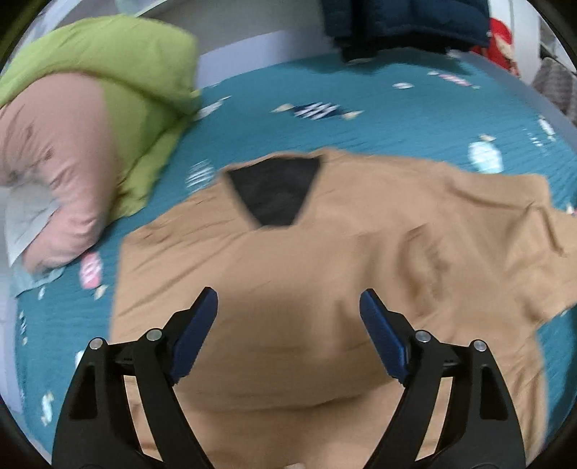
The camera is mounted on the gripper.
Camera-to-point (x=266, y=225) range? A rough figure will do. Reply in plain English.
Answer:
The estimated depth of point (x=266, y=225) from the camera is 231 millimeters.
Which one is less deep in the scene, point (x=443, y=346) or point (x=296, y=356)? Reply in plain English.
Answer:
Between point (x=443, y=346) and point (x=296, y=356), the one that comes first in depth is point (x=443, y=346).
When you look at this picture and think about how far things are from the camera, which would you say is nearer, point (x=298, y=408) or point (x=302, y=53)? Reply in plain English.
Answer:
The nearer to the camera, of point (x=298, y=408) and point (x=302, y=53), is point (x=298, y=408).
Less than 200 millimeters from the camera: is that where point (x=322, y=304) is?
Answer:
Yes
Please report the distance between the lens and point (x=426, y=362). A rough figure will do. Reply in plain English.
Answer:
The camera is separated from point (x=426, y=362) by 55 millimeters.
